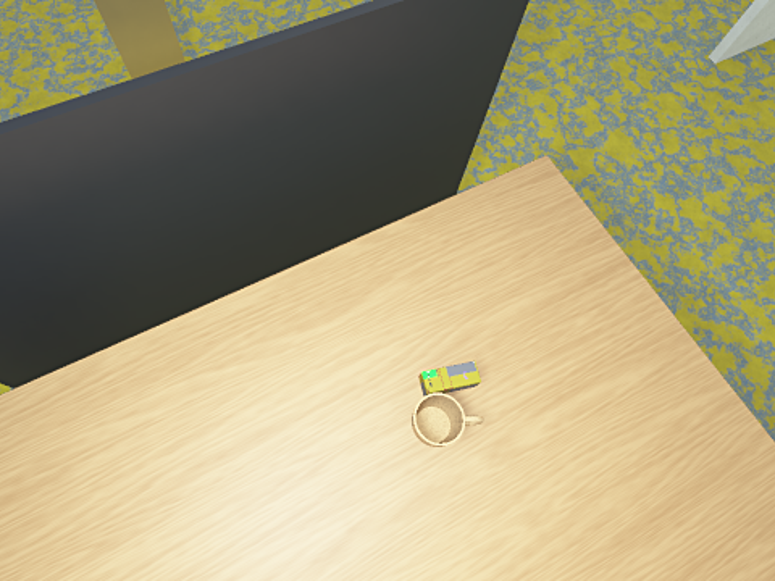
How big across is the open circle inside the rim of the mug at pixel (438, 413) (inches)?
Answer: 2.8
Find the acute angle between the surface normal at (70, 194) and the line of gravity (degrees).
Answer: 90
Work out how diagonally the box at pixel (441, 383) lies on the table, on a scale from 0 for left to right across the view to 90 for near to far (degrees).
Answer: 14
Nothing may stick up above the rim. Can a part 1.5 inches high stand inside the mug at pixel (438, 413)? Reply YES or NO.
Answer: YES.
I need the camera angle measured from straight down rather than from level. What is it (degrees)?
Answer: 24
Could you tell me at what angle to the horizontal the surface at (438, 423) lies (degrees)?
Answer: 1
